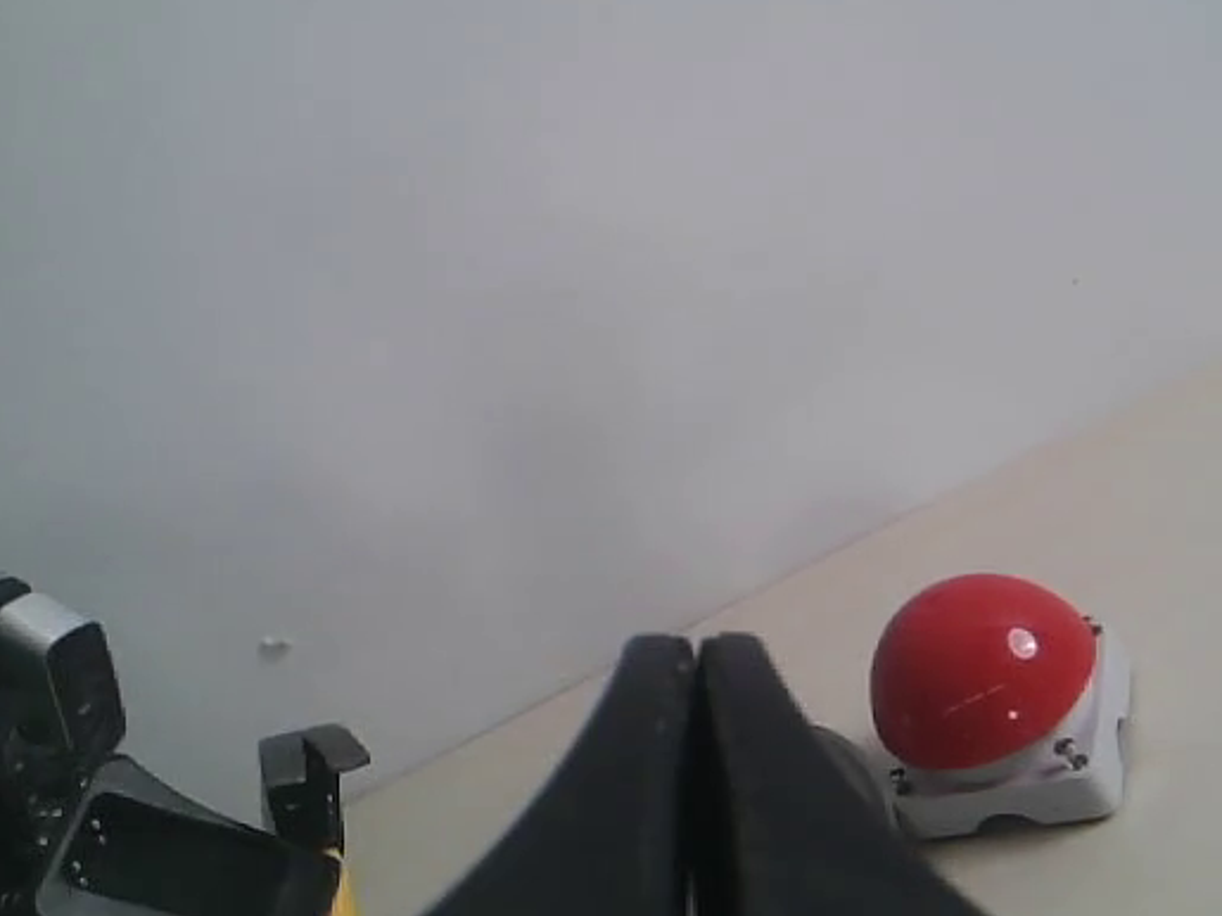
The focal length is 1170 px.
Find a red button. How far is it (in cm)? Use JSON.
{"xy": [985, 656], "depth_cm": 44.6}
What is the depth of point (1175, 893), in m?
0.386
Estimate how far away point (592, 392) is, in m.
0.708
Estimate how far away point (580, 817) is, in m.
0.082
